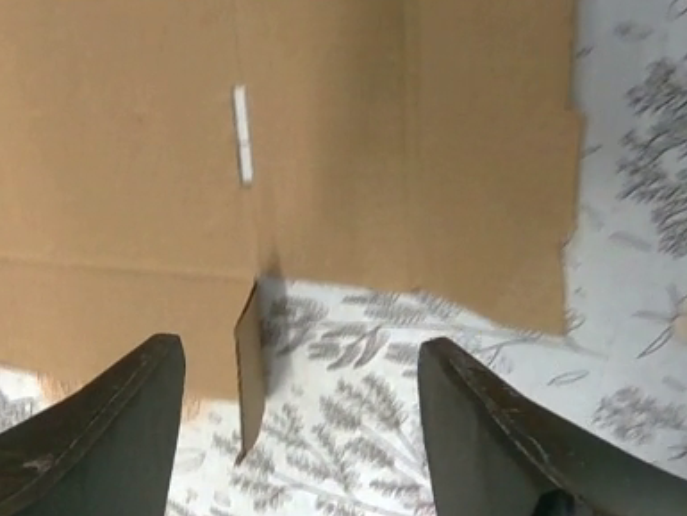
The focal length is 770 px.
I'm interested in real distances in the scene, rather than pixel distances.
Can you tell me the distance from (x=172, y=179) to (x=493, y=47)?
11.0 cm

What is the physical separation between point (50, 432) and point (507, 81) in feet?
0.498

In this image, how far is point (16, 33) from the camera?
24.9cm

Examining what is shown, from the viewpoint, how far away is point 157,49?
233 millimetres

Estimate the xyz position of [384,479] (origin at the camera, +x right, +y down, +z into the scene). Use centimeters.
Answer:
(1.4, 7.5, 26.4)

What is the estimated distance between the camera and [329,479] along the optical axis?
27.2 cm

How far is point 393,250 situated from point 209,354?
0.081 meters

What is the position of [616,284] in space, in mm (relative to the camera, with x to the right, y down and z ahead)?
(74, 7, 213)

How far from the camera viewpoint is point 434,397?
0.133 meters

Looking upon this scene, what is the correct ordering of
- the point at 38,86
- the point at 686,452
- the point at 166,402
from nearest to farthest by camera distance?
the point at 166,402 → the point at 686,452 → the point at 38,86

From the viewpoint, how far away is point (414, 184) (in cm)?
22.1

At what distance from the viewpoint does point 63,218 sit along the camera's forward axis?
27.0 cm

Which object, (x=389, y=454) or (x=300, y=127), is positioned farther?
(x=389, y=454)

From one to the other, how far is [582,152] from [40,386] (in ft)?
0.744

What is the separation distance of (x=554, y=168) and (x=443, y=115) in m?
0.033

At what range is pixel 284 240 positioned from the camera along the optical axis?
243 mm

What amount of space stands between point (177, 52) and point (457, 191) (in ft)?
0.309

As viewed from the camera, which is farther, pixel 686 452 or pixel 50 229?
pixel 50 229

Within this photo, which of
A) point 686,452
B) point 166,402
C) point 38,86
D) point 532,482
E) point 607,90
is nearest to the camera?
point 532,482

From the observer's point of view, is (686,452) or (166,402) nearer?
(166,402)

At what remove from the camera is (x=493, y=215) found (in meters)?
0.217

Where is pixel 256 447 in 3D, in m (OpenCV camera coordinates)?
(-0.032, 0.069, 0.279)

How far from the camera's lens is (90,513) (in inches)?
3.38
